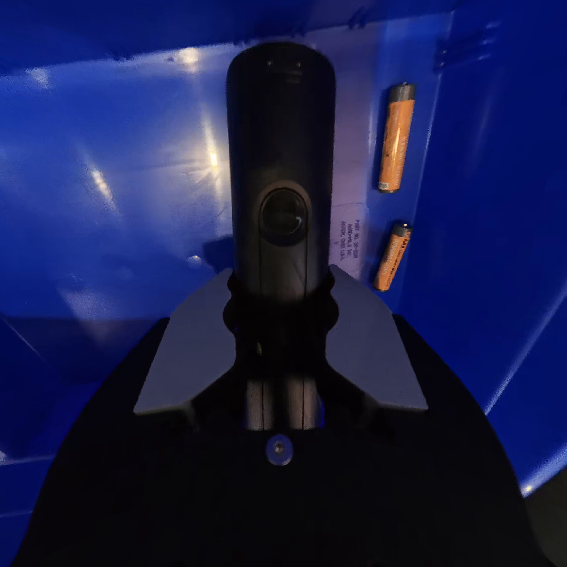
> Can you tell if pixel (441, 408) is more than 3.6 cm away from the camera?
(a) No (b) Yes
(b) Yes
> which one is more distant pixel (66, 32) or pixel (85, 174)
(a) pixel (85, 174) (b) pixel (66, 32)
(a) pixel (85, 174)
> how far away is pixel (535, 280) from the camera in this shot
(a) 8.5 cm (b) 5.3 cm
(a) 8.5 cm
